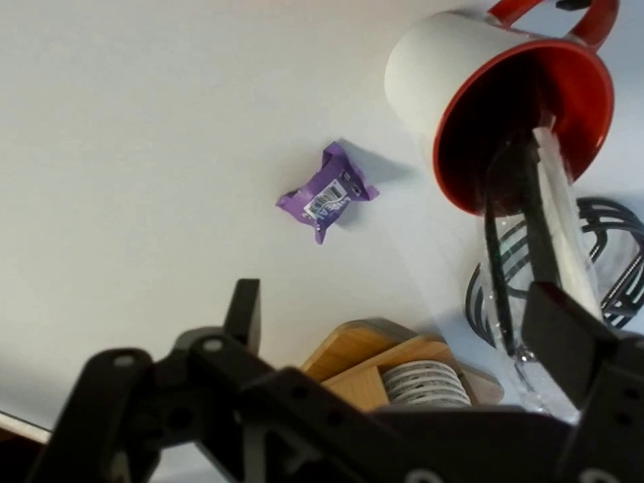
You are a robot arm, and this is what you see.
Query: Along the viewing direction, how far away is the surface at (350, 284)? Use cm.
Result: Approximately 42 centimeters
Query: I'd like the distance from the camera to the surface at (147, 72). Use cm.
Result: Approximately 29 centimeters
Query: Which one's nearer, the surface at (358, 360) or the surface at (381, 97)?
Result: The surface at (381, 97)
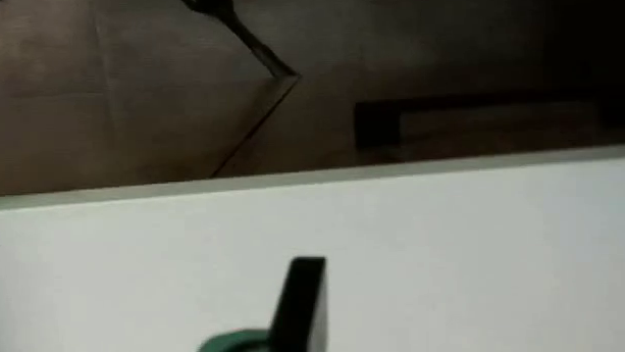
Query: Along the viewing direction, how far away is the surface at (156, 195)? Use cm.
Result: Approximately 47 centimeters
Query: I'd like the distance from the camera to the surface at (133, 76). Use cm.
Result: Approximately 142 centimeters
Query: Which one's nearer, the surface at (166, 255) or the surface at (348, 86)?
Result: The surface at (166, 255)
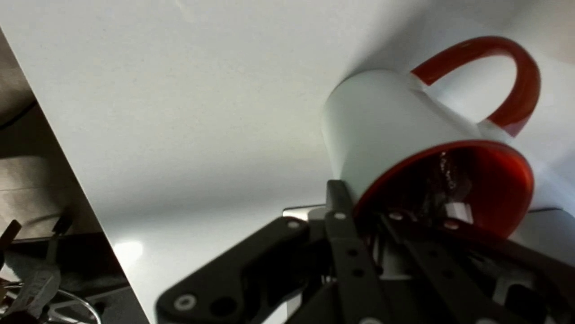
Query: Along the viewing direction, how far away is the surface at (489, 212)? Use cm.
Result: Approximately 18 centimeters
Query: I'd like the distance from the camera to the surface at (241, 136). Use cm.
Result: Approximately 25 centimeters
Query: Which one's nearer, the surface at (371, 99) or the surface at (462, 60)?
Result: The surface at (371, 99)
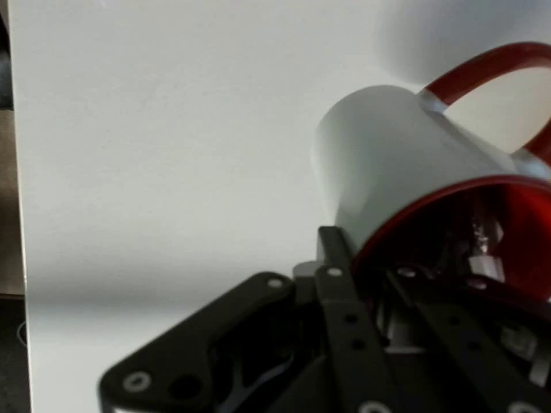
Query: Along the viewing direction, how far away is the surface at (419, 190)? Use cm.
Result: Approximately 14 centimeters
Query: I'd like the distance from the camera to the surface at (158, 18). Use cm.
Result: Approximately 23 centimeters
Query: Which one's nearer, the surface at (112, 17) or the surface at (42, 388)?
Result: The surface at (112, 17)
